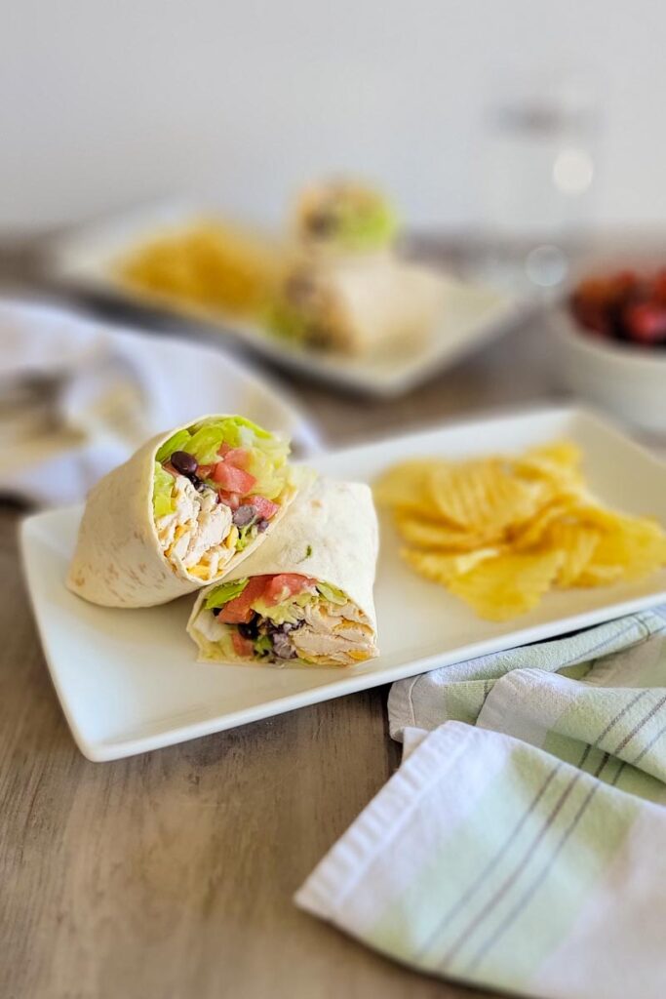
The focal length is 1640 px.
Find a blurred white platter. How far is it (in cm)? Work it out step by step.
Pixel: (358, 376)
Edges: (54, 252), (477, 347)
Span in the image = sqrt((477 - 54)^2 + (347 - 252)^2) = 434 px
True span: about 28.1 cm
Depth = focal length * true span / span in the image = 1640 * 28.1 / 434 = 106.2 cm
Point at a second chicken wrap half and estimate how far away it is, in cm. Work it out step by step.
Pixel: (299, 586)
Edges: (204, 660), (373, 512)
Span in the image = sqrt((373 - 204)^2 + (660 - 512)^2) = 225 px
True span: about 9.3 cm
Depth = focal length * true span / span in the image = 1640 * 9.3 / 225 = 67.8 cm
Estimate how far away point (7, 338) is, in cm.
93.2
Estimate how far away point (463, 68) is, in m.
1.190
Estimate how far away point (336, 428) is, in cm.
96.0
